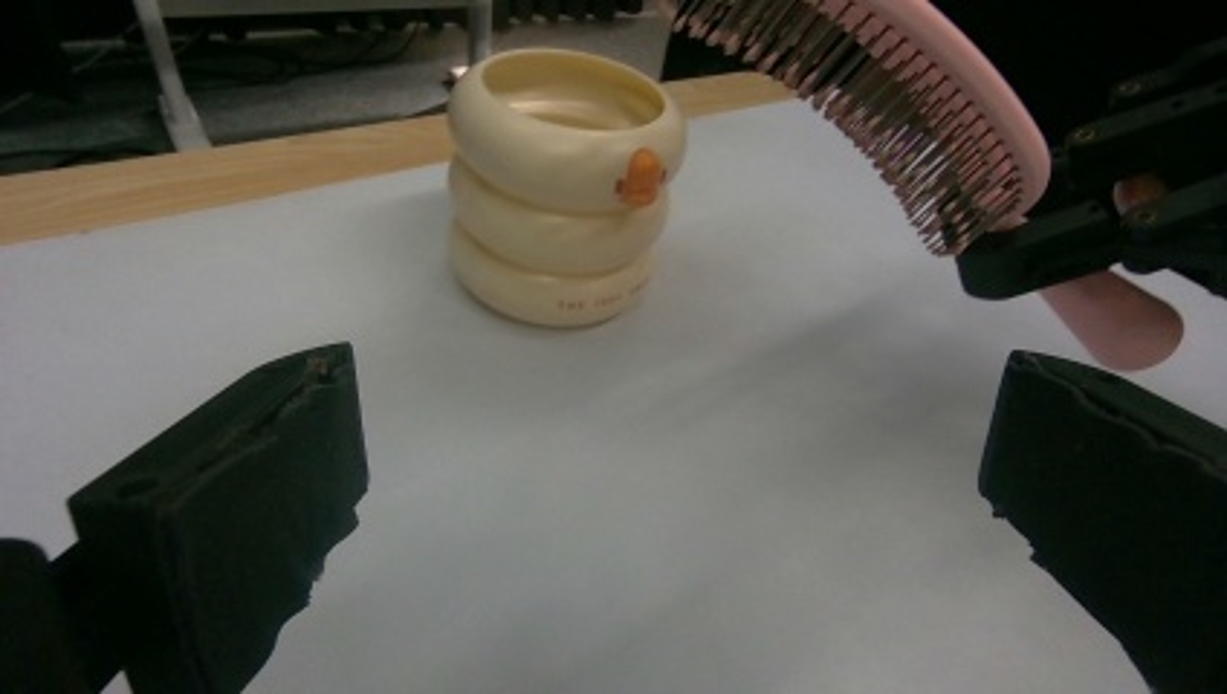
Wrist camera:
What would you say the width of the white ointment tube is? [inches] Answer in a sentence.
I don't see any white ointment tube in this image.
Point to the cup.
559,180
